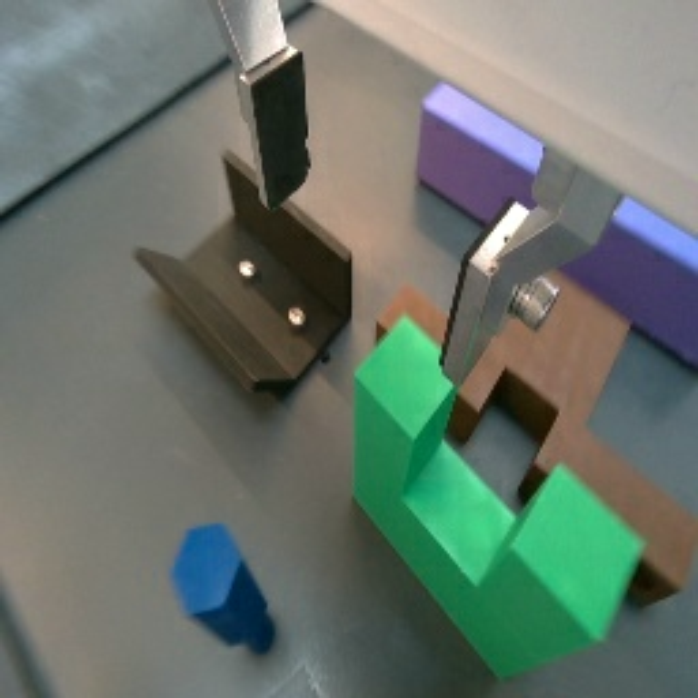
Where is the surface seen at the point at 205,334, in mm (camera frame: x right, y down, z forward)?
(-80, -7, 253)

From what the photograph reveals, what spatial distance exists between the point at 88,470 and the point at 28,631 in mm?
66

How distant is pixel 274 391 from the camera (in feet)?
0.846

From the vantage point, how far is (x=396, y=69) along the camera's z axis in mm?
436

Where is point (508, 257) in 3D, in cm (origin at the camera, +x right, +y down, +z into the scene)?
(4.1, -1.7, 10.4)

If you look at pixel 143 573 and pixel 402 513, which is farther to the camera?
pixel 143 573

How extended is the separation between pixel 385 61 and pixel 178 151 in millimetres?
222

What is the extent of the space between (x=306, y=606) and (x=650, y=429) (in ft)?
0.726

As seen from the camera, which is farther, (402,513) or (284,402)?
(284,402)

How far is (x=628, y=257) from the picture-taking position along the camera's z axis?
269mm

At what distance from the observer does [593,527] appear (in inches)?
5.39

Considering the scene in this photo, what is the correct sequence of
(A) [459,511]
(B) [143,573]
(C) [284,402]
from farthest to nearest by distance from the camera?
(C) [284,402]
(B) [143,573]
(A) [459,511]

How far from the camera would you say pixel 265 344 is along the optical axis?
0.284 metres

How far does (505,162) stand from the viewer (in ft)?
0.964

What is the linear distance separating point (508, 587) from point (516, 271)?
0.092 meters

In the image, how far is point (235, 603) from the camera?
0.140 m

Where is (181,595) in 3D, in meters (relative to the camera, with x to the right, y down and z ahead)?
(-0.049, 0.057, 0.131)

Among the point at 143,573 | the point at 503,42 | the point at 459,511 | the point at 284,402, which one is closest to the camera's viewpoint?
the point at 503,42

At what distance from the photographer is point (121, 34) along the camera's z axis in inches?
15.50

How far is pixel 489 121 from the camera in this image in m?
0.308

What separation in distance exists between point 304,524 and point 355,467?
0.046 metres

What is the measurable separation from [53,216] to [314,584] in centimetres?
31.5

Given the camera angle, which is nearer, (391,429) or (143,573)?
(391,429)
